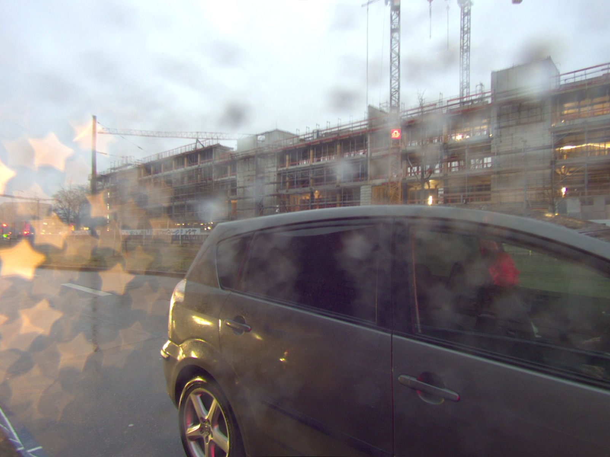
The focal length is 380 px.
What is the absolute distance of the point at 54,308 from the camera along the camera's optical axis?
7354 millimetres

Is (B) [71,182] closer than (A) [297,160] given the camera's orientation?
Yes

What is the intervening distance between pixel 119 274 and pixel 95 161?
17.6 meters

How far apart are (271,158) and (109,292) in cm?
5890

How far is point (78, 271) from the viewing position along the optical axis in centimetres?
1427

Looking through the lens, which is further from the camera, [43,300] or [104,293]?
[104,293]

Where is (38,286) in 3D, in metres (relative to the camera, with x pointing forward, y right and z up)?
(10.52, -7.36, -1.56)

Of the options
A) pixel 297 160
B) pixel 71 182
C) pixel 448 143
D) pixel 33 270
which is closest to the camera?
pixel 448 143

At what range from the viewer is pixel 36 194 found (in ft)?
122

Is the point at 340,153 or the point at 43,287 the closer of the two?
the point at 43,287

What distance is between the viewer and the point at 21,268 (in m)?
15.9

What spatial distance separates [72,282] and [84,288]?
1591mm

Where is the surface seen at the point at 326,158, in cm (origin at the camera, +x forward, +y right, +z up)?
(5856, 337, 1055)

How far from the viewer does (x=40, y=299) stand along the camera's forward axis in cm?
862

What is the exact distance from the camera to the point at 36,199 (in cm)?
3732

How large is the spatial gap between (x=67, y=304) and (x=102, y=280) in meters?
4.04

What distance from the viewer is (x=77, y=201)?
30.4 metres

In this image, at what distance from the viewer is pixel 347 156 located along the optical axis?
5600 centimetres

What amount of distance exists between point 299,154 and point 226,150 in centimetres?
2114

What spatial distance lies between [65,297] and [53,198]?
25248mm

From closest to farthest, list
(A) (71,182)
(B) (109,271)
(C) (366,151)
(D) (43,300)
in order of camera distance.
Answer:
(D) (43,300) → (B) (109,271) → (A) (71,182) → (C) (366,151)

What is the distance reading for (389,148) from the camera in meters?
47.0

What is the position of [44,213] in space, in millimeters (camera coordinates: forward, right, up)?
(37585, -25728, 1462)
